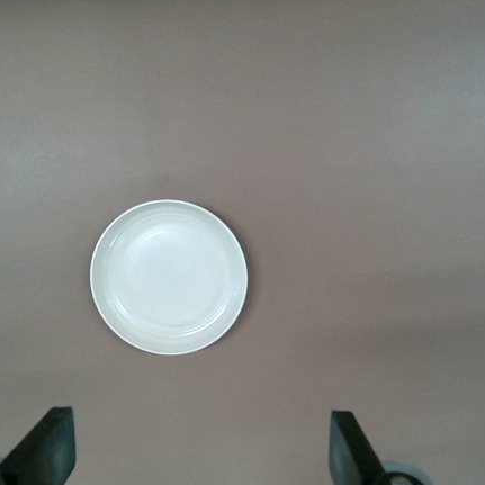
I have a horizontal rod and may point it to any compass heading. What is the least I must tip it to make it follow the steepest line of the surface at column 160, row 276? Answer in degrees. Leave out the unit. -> 1
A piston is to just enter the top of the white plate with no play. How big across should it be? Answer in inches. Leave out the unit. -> 7.4
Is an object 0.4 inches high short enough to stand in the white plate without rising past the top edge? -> Yes.
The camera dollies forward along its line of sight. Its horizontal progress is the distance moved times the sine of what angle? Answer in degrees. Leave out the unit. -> 6
